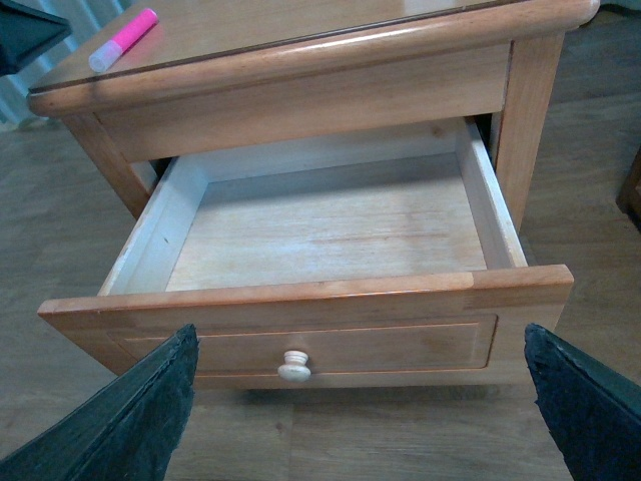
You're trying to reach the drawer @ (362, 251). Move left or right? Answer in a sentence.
With respect to the fingers, the drawer @ (362, 251) is located on the right.
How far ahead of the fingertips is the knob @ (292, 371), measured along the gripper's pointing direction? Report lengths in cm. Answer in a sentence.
The approach depth from the fingertips to the knob @ (292, 371) is about 13.2 cm.
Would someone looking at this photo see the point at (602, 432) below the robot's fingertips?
Yes.
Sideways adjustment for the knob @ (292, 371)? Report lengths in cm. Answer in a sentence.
The side-to-side move that centers the gripper on the knob @ (292, 371) is 2.9 cm left.
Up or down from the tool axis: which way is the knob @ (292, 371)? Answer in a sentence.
In gripper coordinates, the vertical direction toward the knob @ (292, 371) is down.
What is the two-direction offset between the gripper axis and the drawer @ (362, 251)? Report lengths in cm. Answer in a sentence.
To line the gripper up with the drawer @ (362, 251) in its own frame, it should move 3.4 cm right and 14.5 cm down.
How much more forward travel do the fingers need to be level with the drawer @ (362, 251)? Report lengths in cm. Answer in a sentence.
In the pointing direction, the distance still to close between the jaws and the drawer @ (362, 251) is 28.4 cm.
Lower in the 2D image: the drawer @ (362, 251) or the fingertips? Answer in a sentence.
In the 2D image, the fingertips appear lower than the drawer @ (362, 251).
